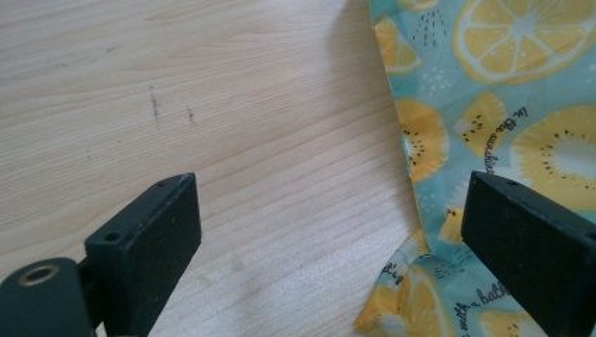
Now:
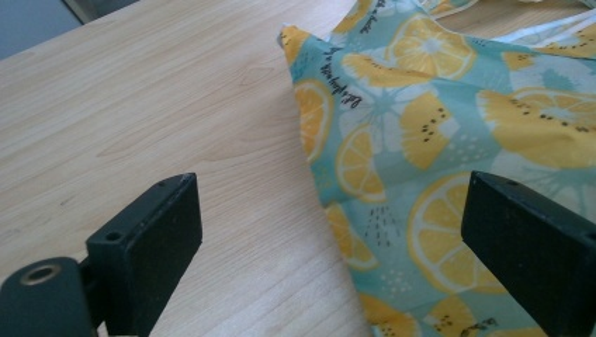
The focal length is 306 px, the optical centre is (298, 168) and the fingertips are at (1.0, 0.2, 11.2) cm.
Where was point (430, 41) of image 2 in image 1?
out of view
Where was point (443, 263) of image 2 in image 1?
[485, 57]
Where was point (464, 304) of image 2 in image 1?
[498, 98]
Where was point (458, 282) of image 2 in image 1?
[497, 71]
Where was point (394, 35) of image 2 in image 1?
out of view
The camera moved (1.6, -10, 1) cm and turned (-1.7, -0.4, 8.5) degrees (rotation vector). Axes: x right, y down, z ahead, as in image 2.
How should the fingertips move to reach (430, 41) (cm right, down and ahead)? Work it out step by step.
Match in image 1: out of view, so can't triangulate
Estimated depth ≈ 18.8 cm
Right of the camera = (x - centre x) * depth / focal length = (430 - 298) * 18.8 / 306 = 8.1 cm
Down from the camera = (y - centre y) * depth / focal length = (41 - 168) * 18.8 / 306 = -7.8 cm
Offset = (right, down, depth) - fingertips = (8.1, -7.8, 18.8) - (1.0, 0.2, 11.2) = (7.1, -8.0, 7.6) cm
Between the fingers? no
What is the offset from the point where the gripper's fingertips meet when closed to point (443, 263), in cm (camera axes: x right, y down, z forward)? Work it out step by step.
Match in image 1: (485, 57)
Lens distortion: small
Without the rotation = (485, 57) rotated by (1.7, 0.4, -8.5) degrees = (471, 19)
Shift in y = 19 - 263 = -244 px
Pixels from centre = 19 - 168 = -149 px
Depth = (focal length * move down - pixels from centre * move ahead) / shift = (306 * (-10) - (-149) * 1) / (-244) = (-3060 - (-149)) / (-244) = -2911 / (-244) = 11.9 cm
Right of the camera = (x - centre x) * depth / focal length = (443 - 298) * 11.9 / 306 = 5.6 cm
Down from the camera = (y - centre y) * depth / focal length = (263 - 168) * 11.9 / 306 = 3.7 cm
Offset = (right, down, depth) - fingertips = (5.6, 3.7, 11.9) - (1.0, 0.2, 11.2) = (4.6, 3.5, 0.7) cm
Between the fingers? no
